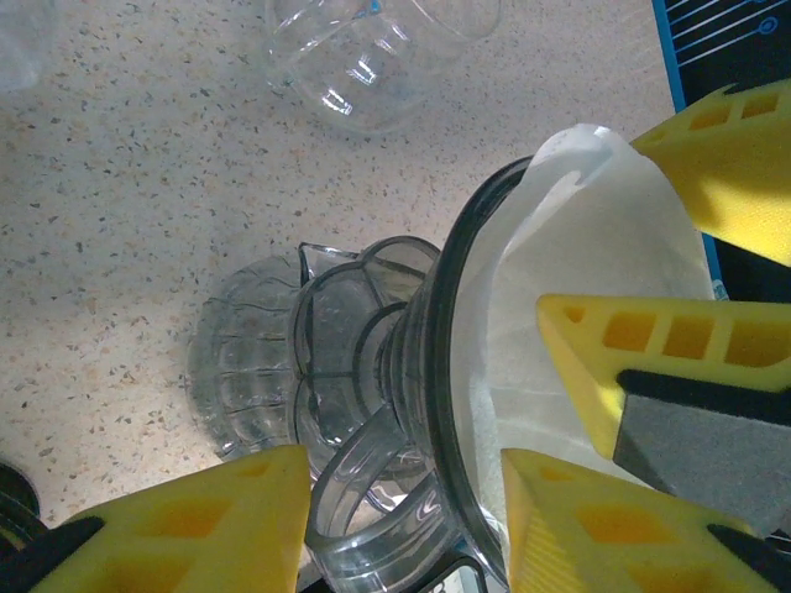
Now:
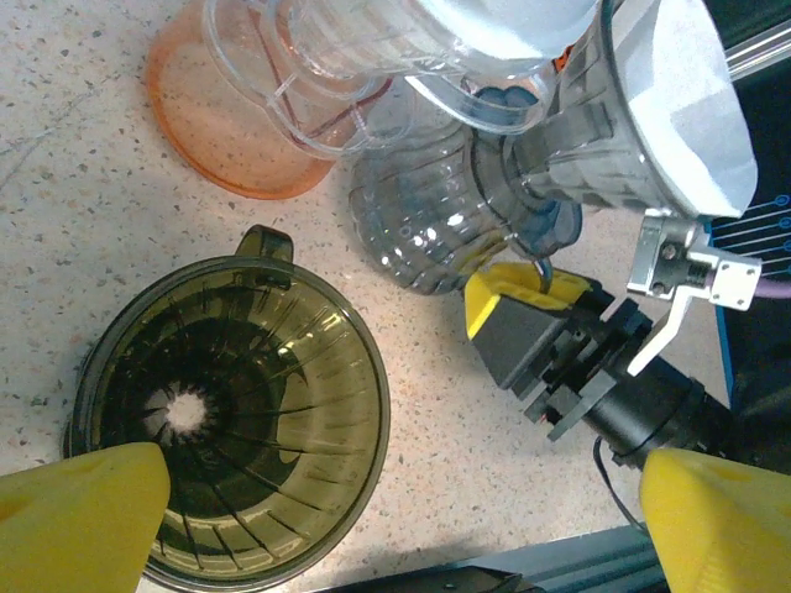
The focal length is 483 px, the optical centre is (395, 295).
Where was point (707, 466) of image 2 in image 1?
on the gripper
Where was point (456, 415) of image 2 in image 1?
hidden
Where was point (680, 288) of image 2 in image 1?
moved
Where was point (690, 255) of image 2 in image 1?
moved
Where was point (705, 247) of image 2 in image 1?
moved
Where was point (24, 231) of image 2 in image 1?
out of view
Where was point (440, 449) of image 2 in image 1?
hidden
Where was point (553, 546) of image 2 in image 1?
hidden
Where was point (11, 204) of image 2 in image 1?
out of view
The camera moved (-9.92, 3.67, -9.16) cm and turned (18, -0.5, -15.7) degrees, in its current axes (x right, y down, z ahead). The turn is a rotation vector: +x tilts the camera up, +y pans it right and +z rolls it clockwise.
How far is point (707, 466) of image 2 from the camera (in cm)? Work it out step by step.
Same point in image 1: it moves with the camera, so can't triangulate
Depth by eye ≈ 7.9 cm
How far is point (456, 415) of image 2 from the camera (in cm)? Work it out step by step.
Same point in image 1: hidden, so can't triangulate
Depth by eye ≈ 32.7 cm
